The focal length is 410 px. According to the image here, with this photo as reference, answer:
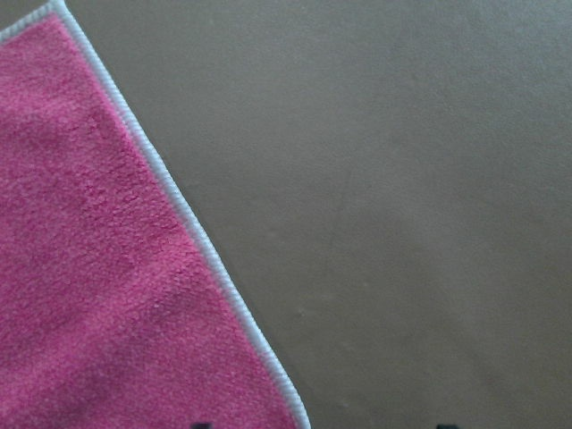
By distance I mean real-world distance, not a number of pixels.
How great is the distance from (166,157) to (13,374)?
11.3 centimetres

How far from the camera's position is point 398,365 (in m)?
0.169

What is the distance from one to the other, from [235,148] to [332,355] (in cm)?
9.7

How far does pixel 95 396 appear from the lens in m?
0.172

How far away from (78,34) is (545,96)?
210mm

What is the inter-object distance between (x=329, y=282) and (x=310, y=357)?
32mm

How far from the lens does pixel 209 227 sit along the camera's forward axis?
0.179m

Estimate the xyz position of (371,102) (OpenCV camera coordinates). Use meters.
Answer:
(0.037, -0.048, 0.180)

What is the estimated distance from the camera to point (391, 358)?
0.169 metres

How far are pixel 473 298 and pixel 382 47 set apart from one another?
0.114 m

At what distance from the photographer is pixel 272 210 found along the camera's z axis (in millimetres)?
178

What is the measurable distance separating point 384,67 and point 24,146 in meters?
0.164

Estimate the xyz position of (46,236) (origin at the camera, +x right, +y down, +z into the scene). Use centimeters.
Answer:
(-10.5, 1.0, 18.0)

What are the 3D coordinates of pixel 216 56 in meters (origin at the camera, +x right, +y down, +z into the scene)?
(-0.032, -0.071, 0.186)

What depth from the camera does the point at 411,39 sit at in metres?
0.182

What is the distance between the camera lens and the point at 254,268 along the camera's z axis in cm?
17.6

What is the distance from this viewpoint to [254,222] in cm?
17.8

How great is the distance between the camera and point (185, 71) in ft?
0.612
